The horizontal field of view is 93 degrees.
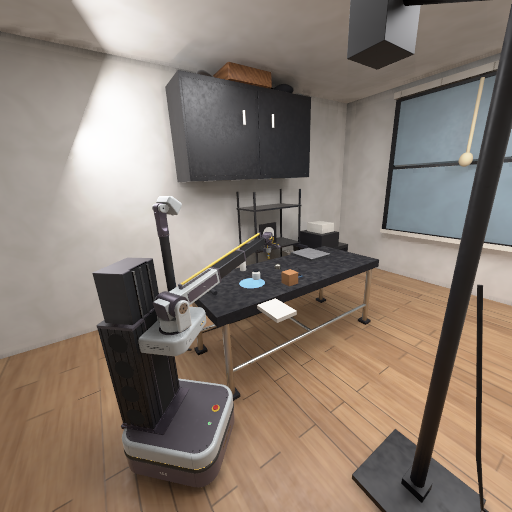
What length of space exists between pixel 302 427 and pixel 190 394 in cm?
77.4

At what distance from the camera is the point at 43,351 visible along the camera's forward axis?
2.469 m

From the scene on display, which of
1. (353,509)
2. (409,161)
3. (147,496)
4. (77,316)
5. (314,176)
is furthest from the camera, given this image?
(314,176)

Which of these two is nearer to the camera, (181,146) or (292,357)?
(292,357)

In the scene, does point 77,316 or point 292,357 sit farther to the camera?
point 77,316

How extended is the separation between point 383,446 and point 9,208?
11.324 feet

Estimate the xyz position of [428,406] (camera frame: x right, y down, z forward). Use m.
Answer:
(0.772, 0.674, 1.081)

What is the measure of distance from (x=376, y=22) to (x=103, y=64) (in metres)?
2.577

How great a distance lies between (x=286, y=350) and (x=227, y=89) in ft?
8.983

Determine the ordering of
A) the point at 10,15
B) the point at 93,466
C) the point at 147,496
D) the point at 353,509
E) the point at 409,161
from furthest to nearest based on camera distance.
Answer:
the point at 409,161, the point at 10,15, the point at 93,466, the point at 147,496, the point at 353,509

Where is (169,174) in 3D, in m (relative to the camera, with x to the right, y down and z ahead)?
(-1.025, -0.965, 2.859)

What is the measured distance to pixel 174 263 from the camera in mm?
3133

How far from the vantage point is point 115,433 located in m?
1.615

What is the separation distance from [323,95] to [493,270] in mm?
3363

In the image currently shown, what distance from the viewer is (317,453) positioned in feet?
4.746

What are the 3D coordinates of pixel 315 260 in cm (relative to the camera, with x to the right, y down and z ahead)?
(63.6, 4.8, 258.0)

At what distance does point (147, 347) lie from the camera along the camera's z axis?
119.9 centimetres

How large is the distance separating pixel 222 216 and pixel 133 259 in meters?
2.123

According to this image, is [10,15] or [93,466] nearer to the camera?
[93,466]

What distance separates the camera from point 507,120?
0.722 metres

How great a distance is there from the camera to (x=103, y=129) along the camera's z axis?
2425 mm

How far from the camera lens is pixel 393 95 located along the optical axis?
356.4 centimetres

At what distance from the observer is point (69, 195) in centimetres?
239.4
